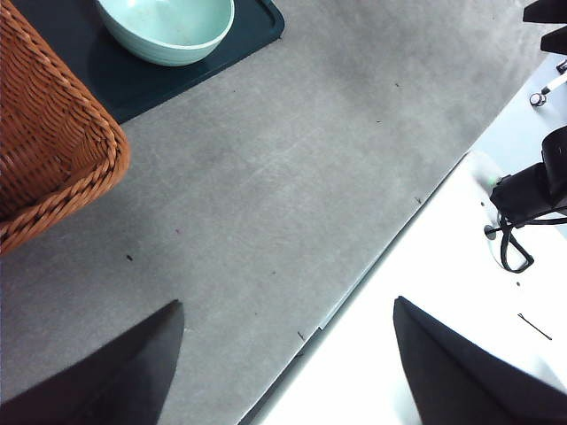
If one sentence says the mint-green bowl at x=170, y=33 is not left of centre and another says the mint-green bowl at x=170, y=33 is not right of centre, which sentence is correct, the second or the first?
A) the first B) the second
B)
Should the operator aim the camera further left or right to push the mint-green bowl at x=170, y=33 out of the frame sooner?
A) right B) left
A)
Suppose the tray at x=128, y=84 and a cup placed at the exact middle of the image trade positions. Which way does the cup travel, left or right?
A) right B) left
B)
